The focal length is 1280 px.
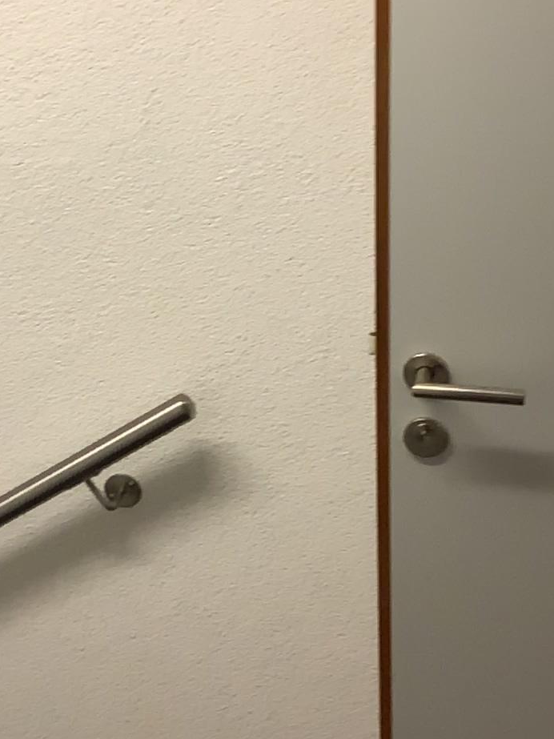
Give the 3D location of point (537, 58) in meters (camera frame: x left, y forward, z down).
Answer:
(-0.28, 1.36, -0.33)

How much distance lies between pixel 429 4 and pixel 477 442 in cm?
52

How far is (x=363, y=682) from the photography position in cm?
196

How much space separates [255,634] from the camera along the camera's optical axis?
6.76 feet

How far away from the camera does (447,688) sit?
171 centimetres

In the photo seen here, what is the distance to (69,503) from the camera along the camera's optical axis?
2.01 meters

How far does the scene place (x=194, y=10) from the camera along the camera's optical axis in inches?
65.9

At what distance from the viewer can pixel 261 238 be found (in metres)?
1.79

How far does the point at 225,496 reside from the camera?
1972 millimetres

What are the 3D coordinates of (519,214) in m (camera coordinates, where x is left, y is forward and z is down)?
(-0.27, 1.44, -0.17)

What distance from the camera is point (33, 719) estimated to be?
2.21 metres

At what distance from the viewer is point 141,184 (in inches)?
70.4

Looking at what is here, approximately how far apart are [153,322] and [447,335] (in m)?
0.53

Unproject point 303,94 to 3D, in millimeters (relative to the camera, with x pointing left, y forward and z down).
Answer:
(-36, 1692, -367)
